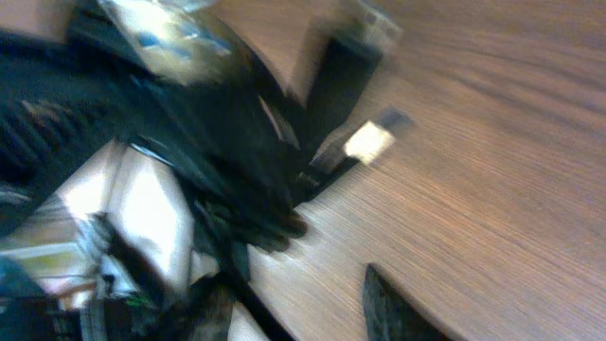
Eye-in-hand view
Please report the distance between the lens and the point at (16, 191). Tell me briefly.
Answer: It's about 10.7 cm away.
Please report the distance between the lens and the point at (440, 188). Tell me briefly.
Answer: It's about 19.9 cm away.
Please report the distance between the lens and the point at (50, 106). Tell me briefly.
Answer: It's about 10.0 cm away.
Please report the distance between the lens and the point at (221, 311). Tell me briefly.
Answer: It's about 7.3 cm away.
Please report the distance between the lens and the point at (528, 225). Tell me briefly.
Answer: It's about 17.1 cm away.
